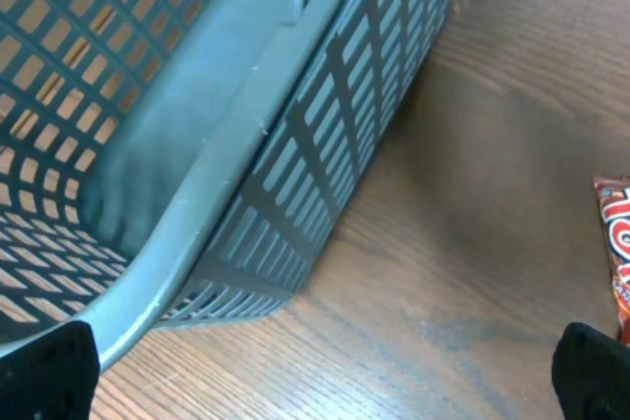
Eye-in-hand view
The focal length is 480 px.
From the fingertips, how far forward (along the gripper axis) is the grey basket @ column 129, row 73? 14.6 in
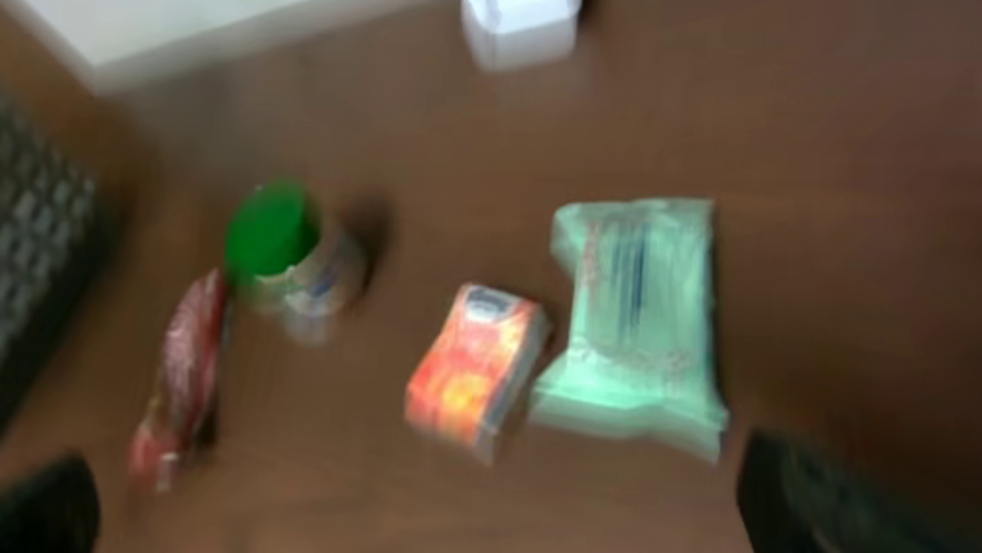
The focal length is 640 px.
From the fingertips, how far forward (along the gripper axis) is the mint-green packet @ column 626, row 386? 6.9 in
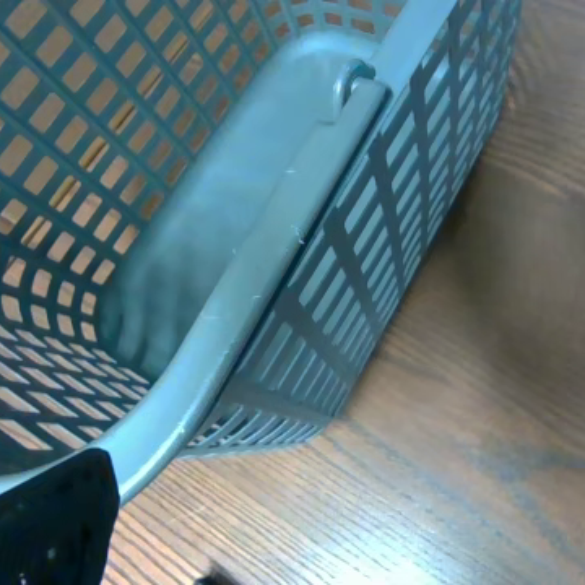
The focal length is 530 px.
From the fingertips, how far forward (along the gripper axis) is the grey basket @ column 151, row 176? 14.5 in
